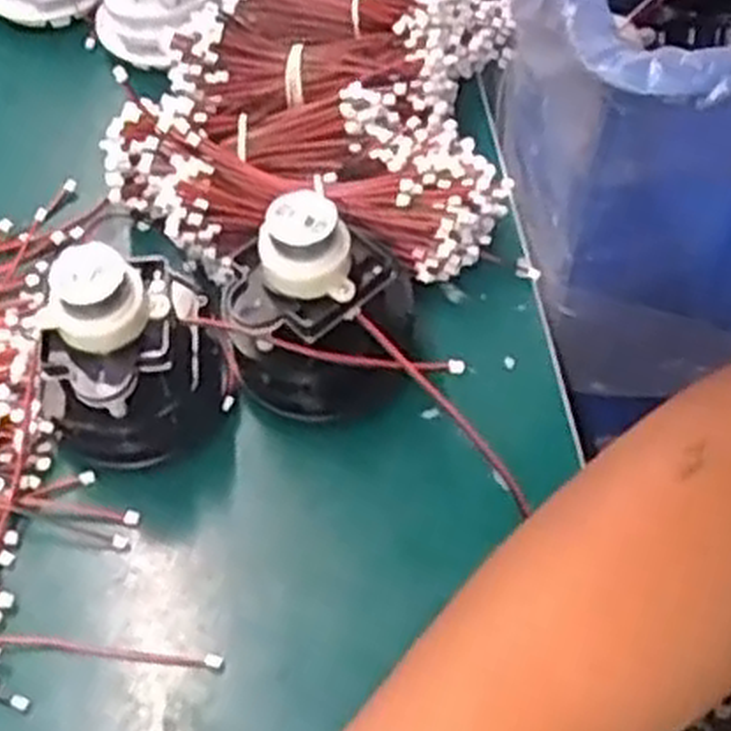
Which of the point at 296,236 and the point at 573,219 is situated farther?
the point at 573,219

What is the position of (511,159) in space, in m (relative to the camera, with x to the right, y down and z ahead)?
(0.065, -0.092, 0.467)

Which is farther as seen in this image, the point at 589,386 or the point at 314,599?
the point at 589,386

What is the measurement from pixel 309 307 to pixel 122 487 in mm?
99

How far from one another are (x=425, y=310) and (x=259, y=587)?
0.440 feet

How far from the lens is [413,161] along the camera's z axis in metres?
0.419

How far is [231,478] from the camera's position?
0.393m

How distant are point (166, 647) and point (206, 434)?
0.261 ft

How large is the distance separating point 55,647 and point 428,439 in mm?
150

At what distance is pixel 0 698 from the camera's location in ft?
1.153

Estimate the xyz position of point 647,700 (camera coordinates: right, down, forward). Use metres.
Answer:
(0.084, 0.100, 0.320)

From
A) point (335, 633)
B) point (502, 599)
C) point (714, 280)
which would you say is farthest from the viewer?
point (714, 280)

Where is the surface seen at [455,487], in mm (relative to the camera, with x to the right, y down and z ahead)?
(33, 44, 389)

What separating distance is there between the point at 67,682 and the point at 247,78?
0.259 meters

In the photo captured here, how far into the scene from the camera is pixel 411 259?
421 mm

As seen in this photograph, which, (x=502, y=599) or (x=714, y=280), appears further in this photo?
(x=714, y=280)

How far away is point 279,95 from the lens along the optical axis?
46.4 centimetres

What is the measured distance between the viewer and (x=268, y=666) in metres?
0.357

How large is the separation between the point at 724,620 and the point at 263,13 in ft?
1.097

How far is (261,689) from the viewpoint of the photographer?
13.92 inches

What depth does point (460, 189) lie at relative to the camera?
0.415m

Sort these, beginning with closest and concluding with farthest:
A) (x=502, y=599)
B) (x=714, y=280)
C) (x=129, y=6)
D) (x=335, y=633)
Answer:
(x=502, y=599) < (x=335, y=633) < (x=714, y=280) < (x=129, y=6)

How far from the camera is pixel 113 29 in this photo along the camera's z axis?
0.500m
